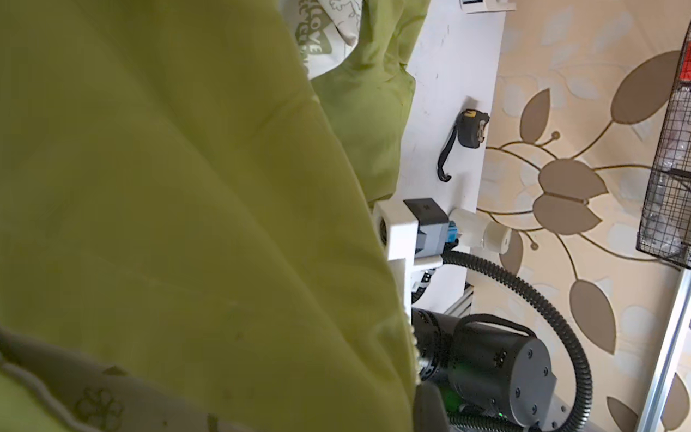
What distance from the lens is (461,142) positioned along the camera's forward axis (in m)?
0.62

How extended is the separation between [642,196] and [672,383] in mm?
344

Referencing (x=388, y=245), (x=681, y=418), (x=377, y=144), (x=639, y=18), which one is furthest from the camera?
(x=681, y=418)

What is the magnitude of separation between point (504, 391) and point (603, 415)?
71.0 cm

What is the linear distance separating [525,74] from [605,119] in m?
0.18

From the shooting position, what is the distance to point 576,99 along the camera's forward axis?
65.1 cm

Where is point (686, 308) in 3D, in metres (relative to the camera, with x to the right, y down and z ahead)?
(0.612, 0.157, 0.561)

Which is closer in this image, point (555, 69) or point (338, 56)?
point (338, 56)

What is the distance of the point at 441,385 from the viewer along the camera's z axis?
0.970ft

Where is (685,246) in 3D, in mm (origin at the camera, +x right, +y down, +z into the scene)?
(547, 47, 500)

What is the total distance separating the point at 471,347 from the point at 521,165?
0.59 m

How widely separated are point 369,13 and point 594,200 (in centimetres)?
61.0

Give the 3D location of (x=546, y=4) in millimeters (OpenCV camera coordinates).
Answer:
(407, -402, 659)

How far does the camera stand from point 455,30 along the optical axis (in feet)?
1.76

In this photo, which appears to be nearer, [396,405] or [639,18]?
[396,405]

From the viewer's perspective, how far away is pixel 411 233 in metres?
0.25

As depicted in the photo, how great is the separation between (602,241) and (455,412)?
1.905 feet

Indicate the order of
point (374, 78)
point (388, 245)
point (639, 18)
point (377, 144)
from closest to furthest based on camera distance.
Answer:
point (388, 245)
point (374, 78)
point (377, 144)
point (639, 18)

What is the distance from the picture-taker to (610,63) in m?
0.60

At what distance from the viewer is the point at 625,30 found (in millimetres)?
576

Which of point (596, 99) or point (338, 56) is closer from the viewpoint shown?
point (338, 56)

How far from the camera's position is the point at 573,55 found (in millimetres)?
642

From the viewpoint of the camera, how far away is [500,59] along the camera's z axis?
74.0cm
